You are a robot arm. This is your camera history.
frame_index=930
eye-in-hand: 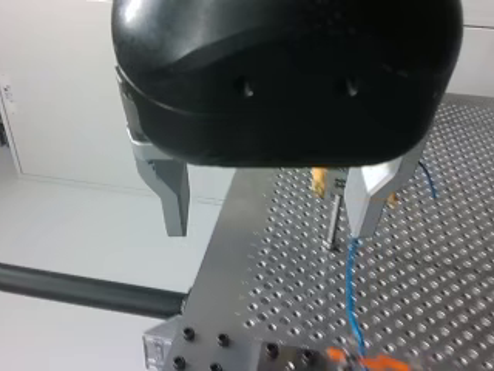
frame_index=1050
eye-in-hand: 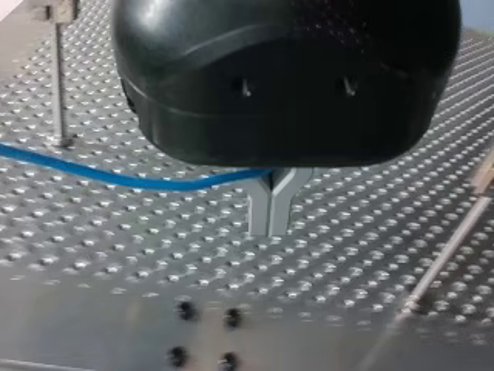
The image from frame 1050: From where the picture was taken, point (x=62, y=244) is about 0.31 m away.
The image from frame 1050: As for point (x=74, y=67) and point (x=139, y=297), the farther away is point (x=74, y=67).
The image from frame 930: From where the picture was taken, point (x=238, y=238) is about 0.52 m away.
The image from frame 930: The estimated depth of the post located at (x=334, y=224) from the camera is 0.50 m.
